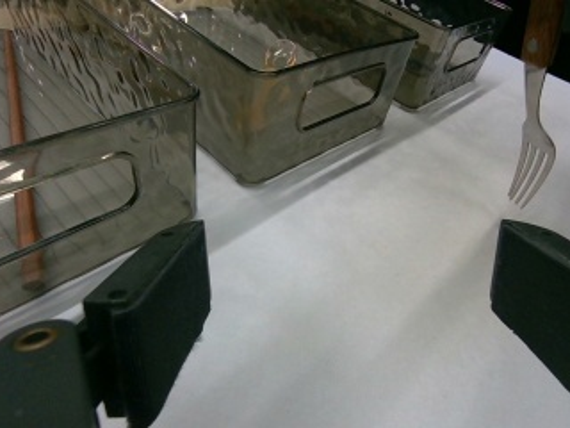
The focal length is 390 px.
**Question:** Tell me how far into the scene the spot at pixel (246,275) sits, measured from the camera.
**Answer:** Close to 19.9 cm.

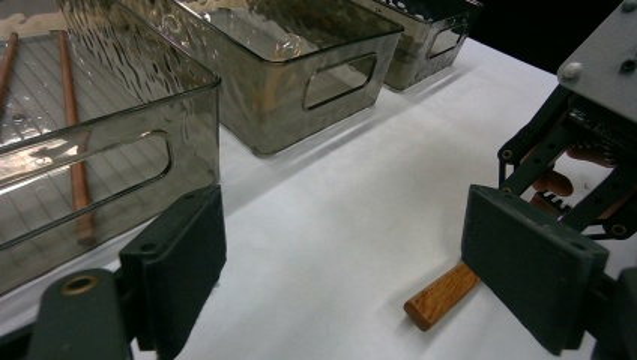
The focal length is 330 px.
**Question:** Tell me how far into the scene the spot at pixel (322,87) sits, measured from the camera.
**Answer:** Close to 33.1 cm.

